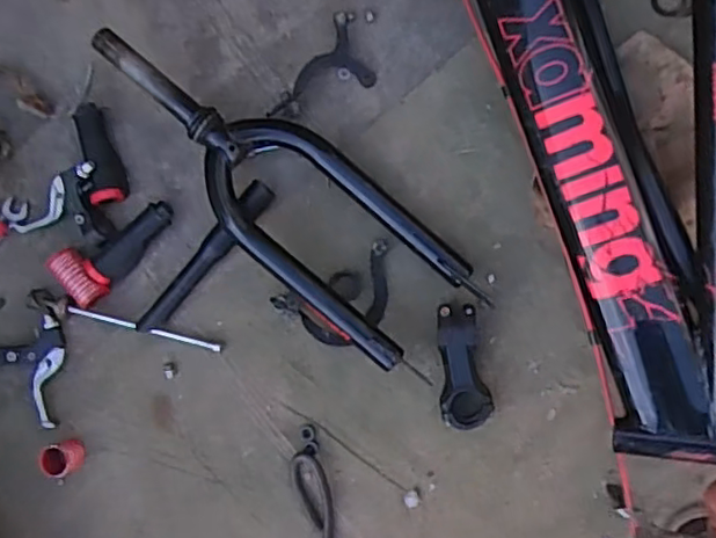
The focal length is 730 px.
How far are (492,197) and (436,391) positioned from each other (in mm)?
199

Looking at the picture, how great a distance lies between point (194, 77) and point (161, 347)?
0.274 metres

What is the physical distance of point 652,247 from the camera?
63.6 cm

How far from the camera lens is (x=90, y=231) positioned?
2.385 feet

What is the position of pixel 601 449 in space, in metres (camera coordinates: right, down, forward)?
(0.237, 0.175, 0.708)

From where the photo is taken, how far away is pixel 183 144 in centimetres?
73.9

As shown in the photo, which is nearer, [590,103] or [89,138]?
[590,103]

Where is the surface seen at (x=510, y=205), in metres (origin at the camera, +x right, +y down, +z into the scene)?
(0.150, -0.062, 0.716)

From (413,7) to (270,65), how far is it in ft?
0.501

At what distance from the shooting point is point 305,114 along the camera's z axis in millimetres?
723

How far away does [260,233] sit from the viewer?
705mm

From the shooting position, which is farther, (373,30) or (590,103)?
(373,30)

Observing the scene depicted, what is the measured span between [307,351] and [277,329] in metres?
0.038

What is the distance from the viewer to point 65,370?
0.758m

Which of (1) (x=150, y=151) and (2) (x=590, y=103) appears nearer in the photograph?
(2) (x=590, y=103)

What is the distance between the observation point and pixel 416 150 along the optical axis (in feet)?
2.385

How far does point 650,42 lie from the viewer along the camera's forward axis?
687mm

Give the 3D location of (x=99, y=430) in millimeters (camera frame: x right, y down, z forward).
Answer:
(-269, 168, 758)

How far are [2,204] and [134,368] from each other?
0.211m

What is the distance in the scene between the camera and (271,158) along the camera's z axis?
0.736 meters

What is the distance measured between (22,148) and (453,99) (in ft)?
1.452
